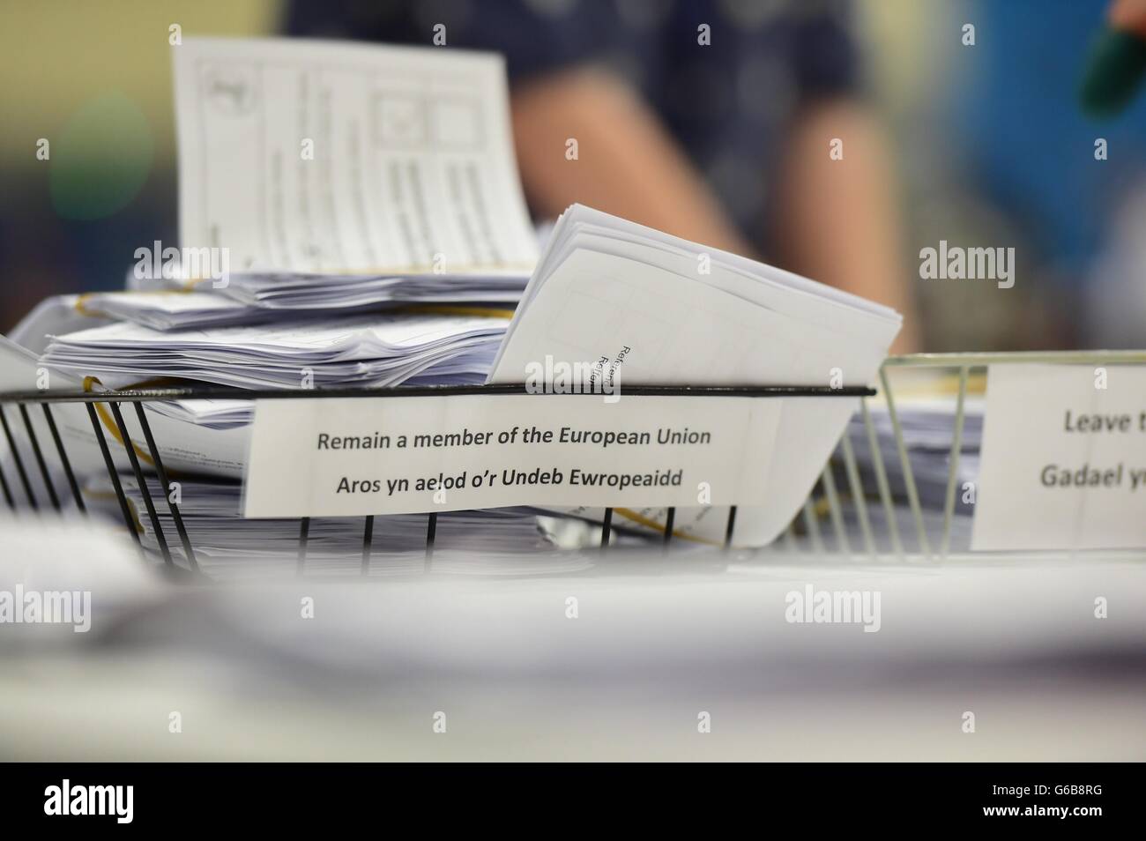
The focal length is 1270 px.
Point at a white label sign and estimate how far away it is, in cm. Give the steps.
Position in the image: (505, 454)
Endpoints: (249, 463), (771, 444)
Apparent size = √((771 − 249)² + (463 − 444)²) = 522 px
Real size ≈ 20.3 cm
Distance = focal length × real size / apparent size = 1270 × 20.3 / 522 = 49.4 cm
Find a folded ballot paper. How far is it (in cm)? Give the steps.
Position in the image: (700, 343)
Endpoints: (535, 271), (852, 412)
Apparent size = √((852 − 535)² + (412 − 271)²) = 347 px
Real size ≈ 13.7 cm
Distance = focal length × real size / apparent size = 1270 × 13.7 / 347 = 50.1 cm
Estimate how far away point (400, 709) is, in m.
0.483
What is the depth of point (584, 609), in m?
0.501
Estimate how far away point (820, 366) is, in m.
0.527
